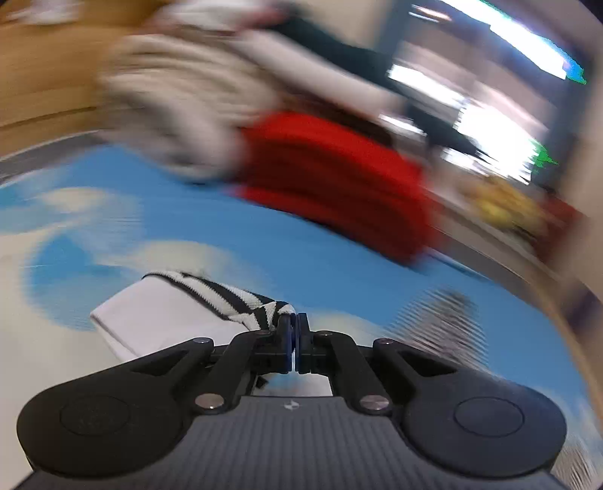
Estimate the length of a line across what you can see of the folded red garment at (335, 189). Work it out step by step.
Actual span ≈ 25.4 cm
Endpoints: (321, 225), (359, 133)
Apparent span = √((359 − 321)² + (225 − 133)²) = 100 px
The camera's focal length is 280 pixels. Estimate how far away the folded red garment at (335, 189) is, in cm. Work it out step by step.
Depth = focal length × actual span ÷ apparent span = 280 × 25.4 ÷ 100 = 71.1 cm
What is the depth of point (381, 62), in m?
0.68
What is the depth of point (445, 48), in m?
1.35
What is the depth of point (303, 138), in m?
0.61
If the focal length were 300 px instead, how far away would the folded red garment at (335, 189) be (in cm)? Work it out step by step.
Depth = focal length × actual span ÷ apparent span = 300 × 25.4 ÷ 100 = 76.2 cm
